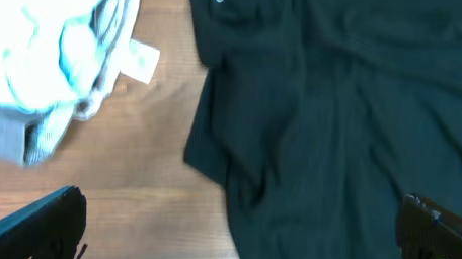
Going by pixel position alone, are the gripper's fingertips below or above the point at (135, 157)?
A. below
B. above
A.
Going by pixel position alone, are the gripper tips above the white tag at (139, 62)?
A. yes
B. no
B.
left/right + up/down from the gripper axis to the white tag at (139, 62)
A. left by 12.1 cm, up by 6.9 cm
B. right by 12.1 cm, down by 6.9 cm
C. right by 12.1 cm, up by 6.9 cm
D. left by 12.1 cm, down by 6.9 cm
D.
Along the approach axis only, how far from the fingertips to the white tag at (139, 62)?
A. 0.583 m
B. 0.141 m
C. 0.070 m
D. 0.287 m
D.
